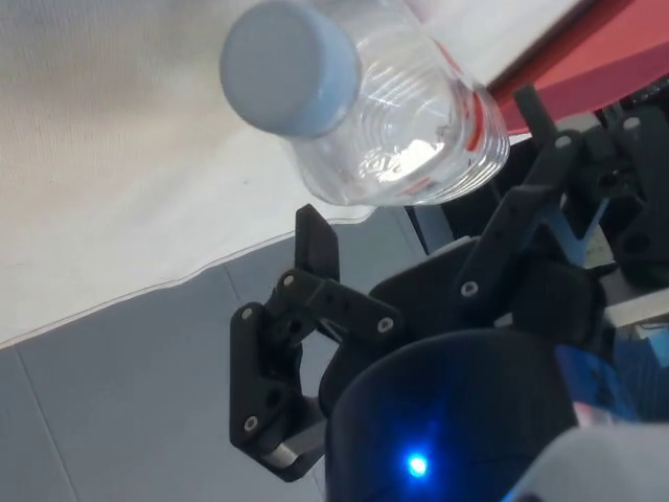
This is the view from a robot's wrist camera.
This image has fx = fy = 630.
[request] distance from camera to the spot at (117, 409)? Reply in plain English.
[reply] It's 109.6 centimeters away.
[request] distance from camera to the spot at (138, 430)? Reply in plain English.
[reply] It's 109.2 centimeters away.
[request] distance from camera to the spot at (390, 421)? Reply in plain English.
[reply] It's 11.3 centimeters away.
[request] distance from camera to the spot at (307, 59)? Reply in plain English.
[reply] It's 15.2 centimeters away.
